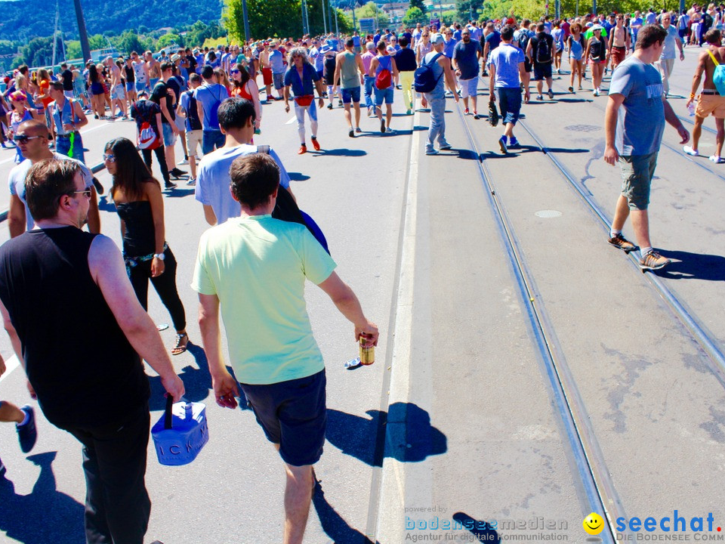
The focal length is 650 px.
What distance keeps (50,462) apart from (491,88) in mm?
9924

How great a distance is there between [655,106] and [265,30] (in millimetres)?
72226

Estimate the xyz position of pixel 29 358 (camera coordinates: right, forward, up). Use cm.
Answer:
(-136, 264, -35)

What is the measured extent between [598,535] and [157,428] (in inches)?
81.1

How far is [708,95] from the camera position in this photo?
887 cm

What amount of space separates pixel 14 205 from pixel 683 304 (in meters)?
5.07

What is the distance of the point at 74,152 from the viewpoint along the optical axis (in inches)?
349

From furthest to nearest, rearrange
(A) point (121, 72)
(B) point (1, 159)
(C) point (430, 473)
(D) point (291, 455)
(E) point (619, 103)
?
(A) point (121, 72), (B) point (1, 159), (E) point (619, 103), (C) point (430, 473), (D) point (291, 455)

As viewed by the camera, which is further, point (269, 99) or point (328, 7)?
point (328, 7)

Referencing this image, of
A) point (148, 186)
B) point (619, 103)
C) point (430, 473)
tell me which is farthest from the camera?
point (619, 103)

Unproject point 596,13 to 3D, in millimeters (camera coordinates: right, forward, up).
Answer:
(16341, 46062, 18039)

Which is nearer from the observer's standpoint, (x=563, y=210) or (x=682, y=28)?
(x=563, y=210)

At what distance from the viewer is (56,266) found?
249 cm

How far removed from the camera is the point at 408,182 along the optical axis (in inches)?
375

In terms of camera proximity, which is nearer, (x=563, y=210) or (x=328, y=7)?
(x=563, y=210)

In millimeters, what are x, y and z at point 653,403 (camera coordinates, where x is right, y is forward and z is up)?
(1748, 3963, -787)

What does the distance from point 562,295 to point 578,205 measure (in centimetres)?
276

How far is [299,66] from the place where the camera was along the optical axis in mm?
11895

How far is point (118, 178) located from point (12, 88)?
15.7 metres

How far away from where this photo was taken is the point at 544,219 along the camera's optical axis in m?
7.45

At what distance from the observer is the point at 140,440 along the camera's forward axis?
2863mm

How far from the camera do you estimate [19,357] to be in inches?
115

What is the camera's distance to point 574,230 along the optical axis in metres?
7.02
